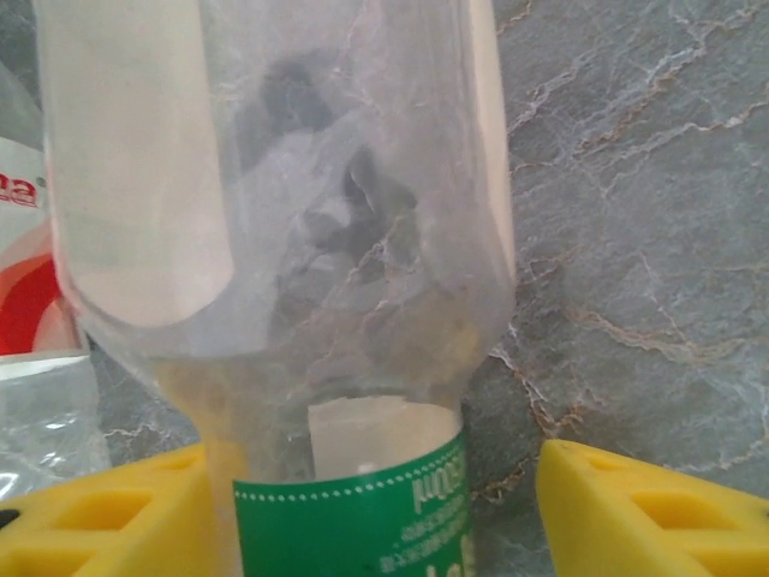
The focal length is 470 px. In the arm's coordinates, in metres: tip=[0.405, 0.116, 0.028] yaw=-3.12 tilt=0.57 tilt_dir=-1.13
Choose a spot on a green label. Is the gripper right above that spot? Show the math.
Green label: at (349, 519)
Where the gripper would land: (391, 461)
Error right in the picture ≈ 0.003 m
Error up in the picture ≈ 0.004 m
Picture right, in the arm's axes = (cos(yaw), sin(yaw)) = (cos(-3.12), sin(-3.12)) = (-1.000, -0.022)
Picture up, in the arm's axes = (-sin(yaw), cos(yaw)) = (0.022, -1.000)
Move = error right × picture right + error up × picture up = 0.003 × (-1.000, -0.022) + 0.004 × (0.022, -1.000) = (-0.003, -0.004) m
Goal = tip + move = (0.405, 0.116) + (-0.003, -0.004) = (0.402, 0.112) m
Distance to move = √((-0.003)² + (-0.004)²) = 0.005 m
Lined up (within 0.02 m)? 0.005 < 0.02, so yes
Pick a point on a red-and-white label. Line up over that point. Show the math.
Red-and-white label: at (30, 265)
Where the gripper would land: (391, 461)
Error right in the picture ≈ -0.073 m
Error up in the picture ≈ 0.040 m
Picture right, in the arm's axes = (cos(yaw), sin(yaw)) = (cos(-3.12), sin(-3.12)) = (-1.000, -0.022)
Picture up, in the arm's axes = (-sin(yaw), cos(yaw)) = (0.022, -1.000)
Move = error right × picture right + error up × picture up = -0.073 × (-1.000, -0.022) + 0.040 × (0.022, -1.000) = (0.074, -0.038) m
Goal = tip + move = (0.405, 0.116) + (0.074, -0.038) = (0.479, 0.078) m
Distance to move = √(0.074² + (-0.038)²) = 0.083 m
Lined up already (within 0.02 m)? 0.083 ≥ 0.02, so no
